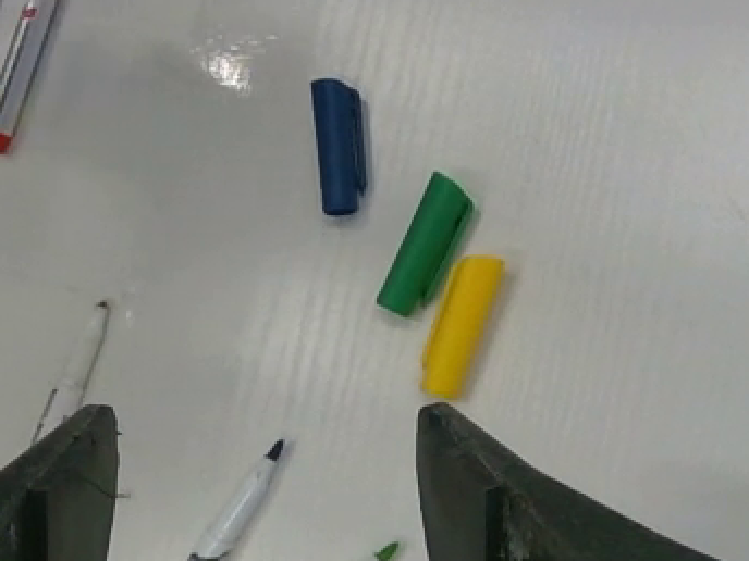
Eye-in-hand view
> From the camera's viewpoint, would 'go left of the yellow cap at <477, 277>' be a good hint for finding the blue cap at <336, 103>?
yes
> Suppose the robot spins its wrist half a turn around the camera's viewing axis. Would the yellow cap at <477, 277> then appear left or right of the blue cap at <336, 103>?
left
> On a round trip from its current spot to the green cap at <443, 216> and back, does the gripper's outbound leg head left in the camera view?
no
